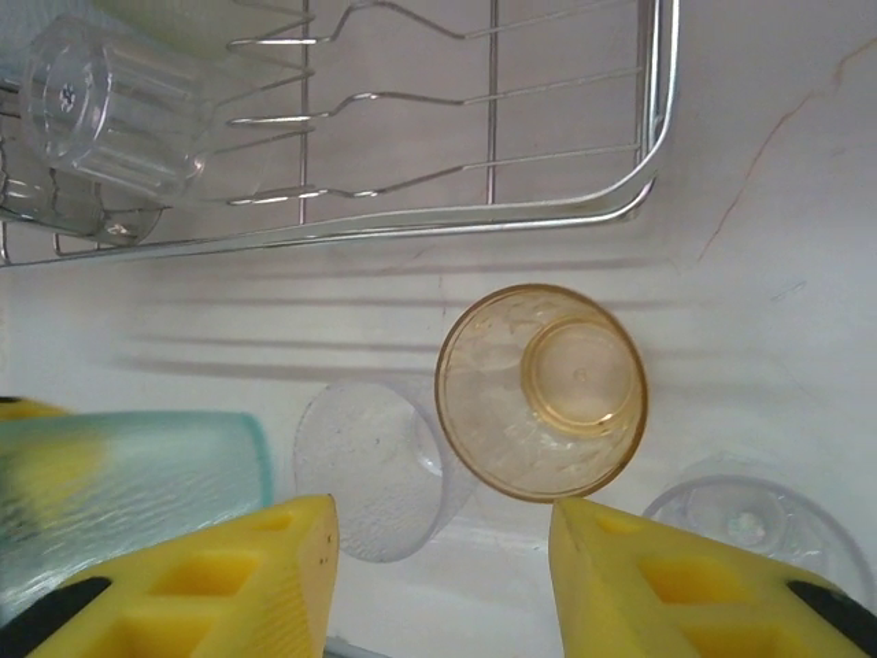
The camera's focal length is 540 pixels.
The lateral offset of the amber tumbler at (541, 391) from the gripper fingertips is 4.7 centimeters right.
The axial distance from the jaws to the amber tumbler at (541, 391) is 14.6 centimeters.
